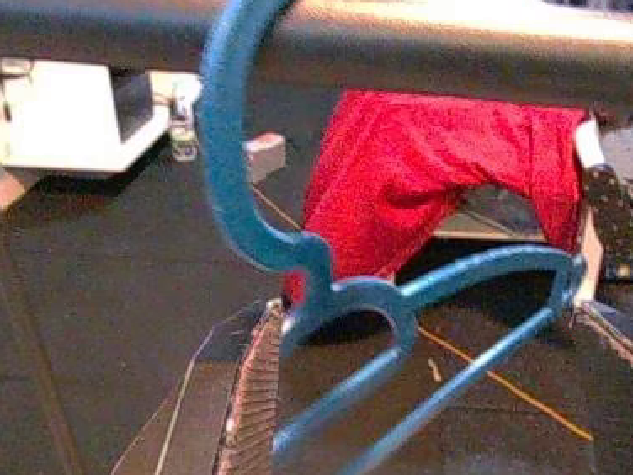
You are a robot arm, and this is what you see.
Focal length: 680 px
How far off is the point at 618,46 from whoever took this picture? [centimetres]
10.8 cm.
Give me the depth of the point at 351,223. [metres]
1.281 m.
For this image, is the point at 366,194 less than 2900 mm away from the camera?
Yes.
